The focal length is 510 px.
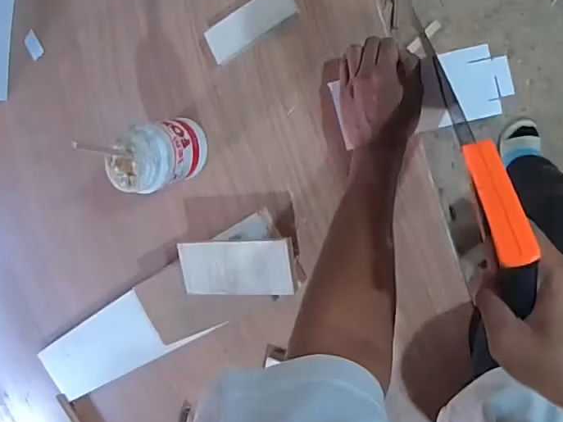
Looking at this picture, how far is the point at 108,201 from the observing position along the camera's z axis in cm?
74.0

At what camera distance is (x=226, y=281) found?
2.082 ft

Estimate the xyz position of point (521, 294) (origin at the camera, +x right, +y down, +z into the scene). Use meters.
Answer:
(0.140, 0.051, 0.271)

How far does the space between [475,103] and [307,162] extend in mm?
213

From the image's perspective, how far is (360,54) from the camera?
52.3 cm

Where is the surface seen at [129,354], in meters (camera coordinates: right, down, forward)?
(-0.253, 0.219, 0.758)

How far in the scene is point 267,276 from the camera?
613 mm

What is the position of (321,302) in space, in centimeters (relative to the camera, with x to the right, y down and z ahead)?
(2.8, 6.7, 36.7)

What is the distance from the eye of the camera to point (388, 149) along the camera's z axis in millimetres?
500

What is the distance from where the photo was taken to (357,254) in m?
0.396

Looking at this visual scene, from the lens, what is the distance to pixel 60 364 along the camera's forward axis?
0.860 meters

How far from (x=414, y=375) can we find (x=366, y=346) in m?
0.346

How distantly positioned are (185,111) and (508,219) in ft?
1.596

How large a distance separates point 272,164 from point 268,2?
0.199 metres

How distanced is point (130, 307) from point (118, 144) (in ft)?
0.892

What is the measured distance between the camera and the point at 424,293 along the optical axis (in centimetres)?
60.8

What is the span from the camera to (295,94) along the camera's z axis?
60.2 centimetres
